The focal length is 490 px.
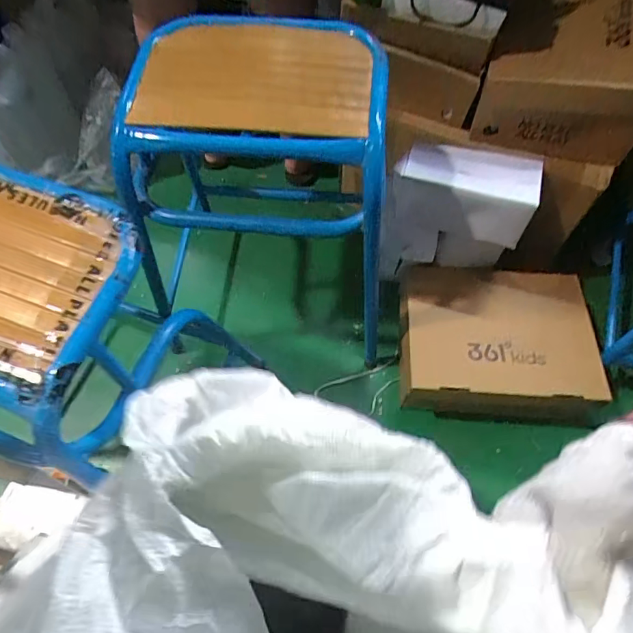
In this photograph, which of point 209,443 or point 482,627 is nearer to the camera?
point 482,627

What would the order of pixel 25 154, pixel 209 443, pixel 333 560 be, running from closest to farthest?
pixel 333 560 < pixel 209 443 < pixel 25 154

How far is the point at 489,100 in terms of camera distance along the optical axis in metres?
0.764

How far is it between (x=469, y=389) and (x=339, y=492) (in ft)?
1.835

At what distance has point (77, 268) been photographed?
0.482 metres

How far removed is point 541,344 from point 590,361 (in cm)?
7.7

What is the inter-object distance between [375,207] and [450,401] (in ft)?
1.131

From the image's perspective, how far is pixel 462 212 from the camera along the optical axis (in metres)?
0.806

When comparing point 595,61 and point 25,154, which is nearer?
point 595,61

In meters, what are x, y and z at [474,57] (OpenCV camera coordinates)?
(0.243, -0.399, 0.752)

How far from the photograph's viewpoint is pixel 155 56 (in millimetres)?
627

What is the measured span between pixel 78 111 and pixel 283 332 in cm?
62.3

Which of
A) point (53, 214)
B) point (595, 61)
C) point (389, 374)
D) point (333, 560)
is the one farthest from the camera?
point (389, 374)

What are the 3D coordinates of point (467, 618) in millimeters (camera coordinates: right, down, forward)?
(67, 135, 218)

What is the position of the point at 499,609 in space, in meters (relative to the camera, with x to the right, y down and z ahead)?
(0.081, 0.129, 0.216)

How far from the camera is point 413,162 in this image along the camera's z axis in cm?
77.8

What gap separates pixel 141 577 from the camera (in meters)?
0.311

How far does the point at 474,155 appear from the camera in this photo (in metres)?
0.804

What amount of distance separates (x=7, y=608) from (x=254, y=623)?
0.683ft

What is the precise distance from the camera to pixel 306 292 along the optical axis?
93.1 centimetres

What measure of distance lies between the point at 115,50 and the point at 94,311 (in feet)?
2.742

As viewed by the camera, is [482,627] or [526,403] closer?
[482,627]

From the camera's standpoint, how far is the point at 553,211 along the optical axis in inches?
32.76
